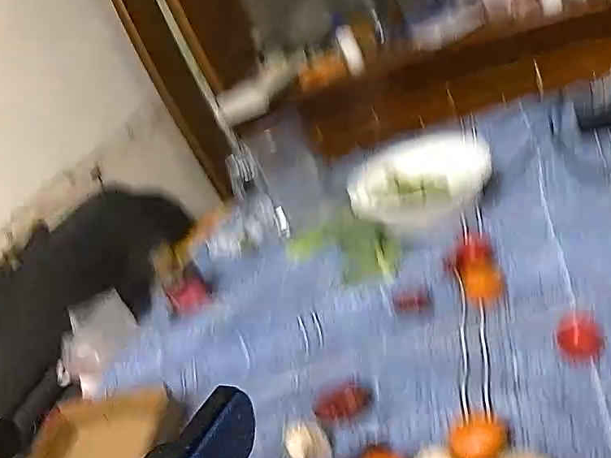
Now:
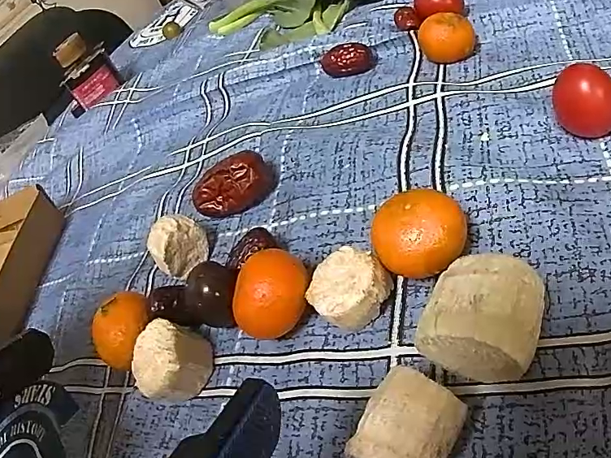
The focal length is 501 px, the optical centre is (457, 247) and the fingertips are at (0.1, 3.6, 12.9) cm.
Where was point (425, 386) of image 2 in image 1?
out of view
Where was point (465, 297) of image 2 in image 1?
out of view
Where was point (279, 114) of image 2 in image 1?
[366, 347]
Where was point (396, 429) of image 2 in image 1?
out of view
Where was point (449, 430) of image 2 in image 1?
out of view
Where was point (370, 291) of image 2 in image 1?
out of view
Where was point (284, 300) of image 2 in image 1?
out of view
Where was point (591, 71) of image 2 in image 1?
[582, 314]
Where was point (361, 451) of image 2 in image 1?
out of view
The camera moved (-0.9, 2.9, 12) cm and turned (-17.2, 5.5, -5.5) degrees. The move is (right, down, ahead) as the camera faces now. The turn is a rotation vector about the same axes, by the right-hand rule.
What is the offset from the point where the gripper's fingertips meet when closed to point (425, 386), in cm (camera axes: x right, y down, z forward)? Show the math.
Match in image 1: out of view, so can't triangulate
Depth by eye: about 13.2 cm
Right of the camera = (x - centre x) * depth / focal length = (425 - 457) * 13.2 / 501 = -0.8 cm
Down from the camera = (y - centre y) * depth / focal length = (386 - 247) * 13.2 / 501 = 3.7 cm
From the fingertips = (right, down, depth) - fingertips = (-0.8, 3.7, 13.2) - (0.1, 3.6, 12.9) = (-0.9, 0.1, 0.3) cm
Would the fingertips close on that exact spot? yes
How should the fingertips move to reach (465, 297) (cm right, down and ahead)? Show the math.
Match in image 1: out of view, so can't triangulate
Depth by eye: about 14.1 cm
Right of the camera = (x - centre x) * depth / focal length = (465 - 457) * 14.1 / 501 = 0.2 cm
Down from the camera = (y - centre y) * depth / focal length = (297 - 247) * 14.1 / 501 = 1.4 cm
From the fingertips = (right, down, depth) - fingertips = (0.2, 1.4, 14.1) - (0.1, 3.6, 12.9) = (0.1, -2.2, 1.2) cm
Would the fingertips close on that exact spot? no
